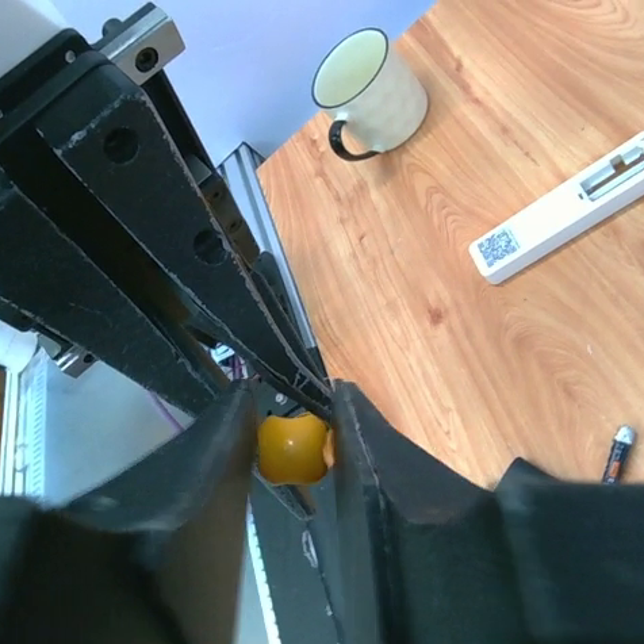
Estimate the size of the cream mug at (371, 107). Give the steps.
Physical size ~ 11.7 cm
Edges: (331, 48), (397, 146)
Apparent size = sqrt((397 - 331)**2 + (146 - 48)**2) = 118 px
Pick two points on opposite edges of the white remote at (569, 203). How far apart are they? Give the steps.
Physical size ~ 3.9 cm
Edges: (558, 186), (586, 229)
Apparent size = sqrt((586 - 558)**2 + (229 - 186)**2) = 51 px
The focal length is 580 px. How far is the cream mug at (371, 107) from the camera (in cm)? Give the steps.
Depth = focal length * physical size / apparent size = 580 * 11.7 / 118 = 57.5 cm
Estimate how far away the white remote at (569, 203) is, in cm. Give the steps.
Depth = focal length * physical size / apparent size = 580 * 3.9 / 51 = 44.4 cm
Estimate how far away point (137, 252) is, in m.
0.138
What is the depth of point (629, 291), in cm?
39.7
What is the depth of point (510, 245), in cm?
44.6
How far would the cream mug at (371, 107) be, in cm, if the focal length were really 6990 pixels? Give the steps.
Depth = focal length * physical size / apparent size = 6990 * 11.7 / 118 = 693.1 cm
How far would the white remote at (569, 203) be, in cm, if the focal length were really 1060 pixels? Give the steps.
Depth = focal length * physical size / apparent size = 1060 * 3.9 / 51 = 81.1 cm
